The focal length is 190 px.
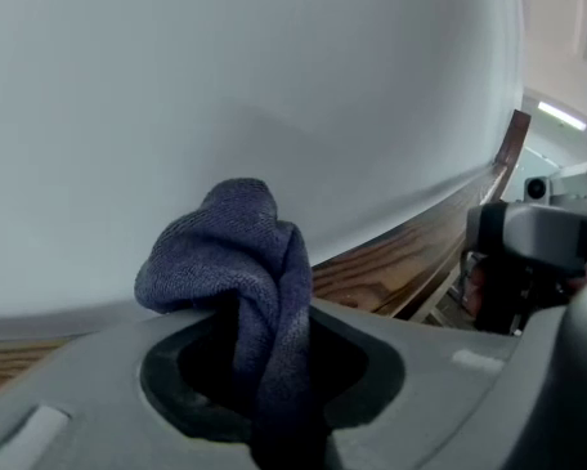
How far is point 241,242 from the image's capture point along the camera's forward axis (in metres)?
0.093

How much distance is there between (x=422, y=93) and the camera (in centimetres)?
15.1

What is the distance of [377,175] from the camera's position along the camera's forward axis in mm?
177

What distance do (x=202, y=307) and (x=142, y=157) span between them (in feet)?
0.257

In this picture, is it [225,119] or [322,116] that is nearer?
[225,119]

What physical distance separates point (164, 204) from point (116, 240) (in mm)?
38

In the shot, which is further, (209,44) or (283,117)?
(283,117)

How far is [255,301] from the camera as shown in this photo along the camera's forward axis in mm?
86

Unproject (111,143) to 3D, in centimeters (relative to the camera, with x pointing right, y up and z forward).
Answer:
(-8.3, 3.9, 6.0)

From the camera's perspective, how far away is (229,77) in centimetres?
7.2

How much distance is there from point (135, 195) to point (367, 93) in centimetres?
16.8

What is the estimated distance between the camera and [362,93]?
116mm

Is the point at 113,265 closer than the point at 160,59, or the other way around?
the point at 160,59

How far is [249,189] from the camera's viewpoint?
97mm

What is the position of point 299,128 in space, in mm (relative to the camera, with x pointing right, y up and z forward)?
(4, 66, 109)

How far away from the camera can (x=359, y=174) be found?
16.3 centimetres

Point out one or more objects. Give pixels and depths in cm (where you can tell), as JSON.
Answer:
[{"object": "cloth", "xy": [233, 253], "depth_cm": 9.0}, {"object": "handrail", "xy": [404, 260]}]
